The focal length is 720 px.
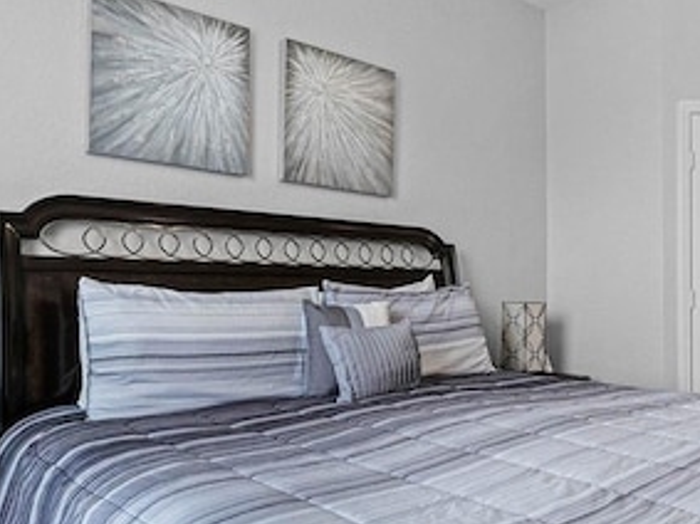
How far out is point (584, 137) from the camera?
4.07 m

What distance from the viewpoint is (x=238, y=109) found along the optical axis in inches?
117

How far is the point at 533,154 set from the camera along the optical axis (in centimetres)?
419

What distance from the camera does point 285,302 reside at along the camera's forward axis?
8.32ft

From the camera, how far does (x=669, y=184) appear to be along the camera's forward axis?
3727 mm

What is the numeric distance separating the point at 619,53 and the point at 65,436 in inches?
134

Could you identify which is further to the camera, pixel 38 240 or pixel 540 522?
pixel 38 240

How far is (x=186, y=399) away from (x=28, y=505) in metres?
0.52

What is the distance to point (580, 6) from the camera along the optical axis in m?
4.13

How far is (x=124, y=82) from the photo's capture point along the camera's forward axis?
2693 mm

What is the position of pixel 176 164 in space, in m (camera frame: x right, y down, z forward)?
(-0.63, -0.36, 2.81)

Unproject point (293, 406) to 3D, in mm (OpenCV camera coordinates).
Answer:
(-167, 448, 2246)

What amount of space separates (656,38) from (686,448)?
2887mm

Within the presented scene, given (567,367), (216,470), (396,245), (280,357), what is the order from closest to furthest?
(216,470), (280,357), (396,245), (567,367)

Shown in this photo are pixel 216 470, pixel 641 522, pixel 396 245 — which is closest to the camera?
pixel 641 522

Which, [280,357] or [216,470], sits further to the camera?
[280,357]

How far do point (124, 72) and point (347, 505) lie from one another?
198cm

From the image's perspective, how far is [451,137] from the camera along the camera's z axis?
3.77 meters

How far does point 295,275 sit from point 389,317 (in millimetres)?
456

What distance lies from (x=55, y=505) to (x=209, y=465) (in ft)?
1.29

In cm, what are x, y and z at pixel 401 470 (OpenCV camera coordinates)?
(11, 43, 145)

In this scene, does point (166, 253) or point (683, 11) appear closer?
point (166, 253)

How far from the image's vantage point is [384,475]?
1416mm
